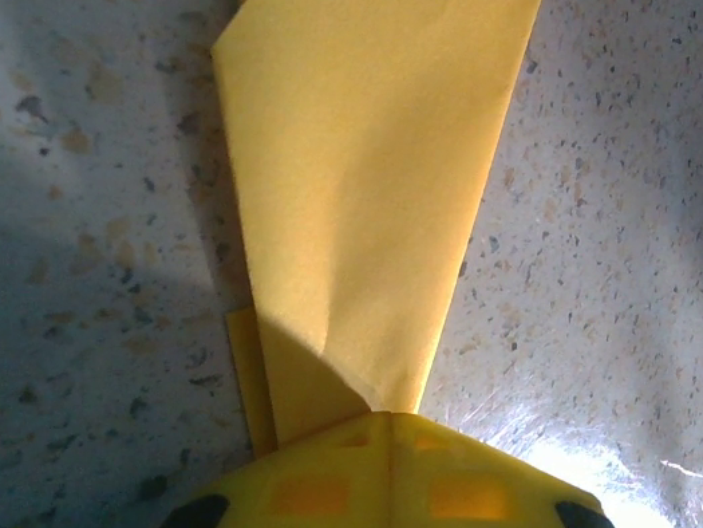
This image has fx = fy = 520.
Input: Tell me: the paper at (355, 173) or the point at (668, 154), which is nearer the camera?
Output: the paper at (355, 173)
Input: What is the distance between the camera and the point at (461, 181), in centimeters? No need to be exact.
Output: roughly 9 cm
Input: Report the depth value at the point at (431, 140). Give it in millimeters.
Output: roughly 84 mm
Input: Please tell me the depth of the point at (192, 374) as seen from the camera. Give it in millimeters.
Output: roughly 72 mm
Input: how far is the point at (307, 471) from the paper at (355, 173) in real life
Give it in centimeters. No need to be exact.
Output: roughly 4 cm
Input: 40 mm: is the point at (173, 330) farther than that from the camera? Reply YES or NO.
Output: YES
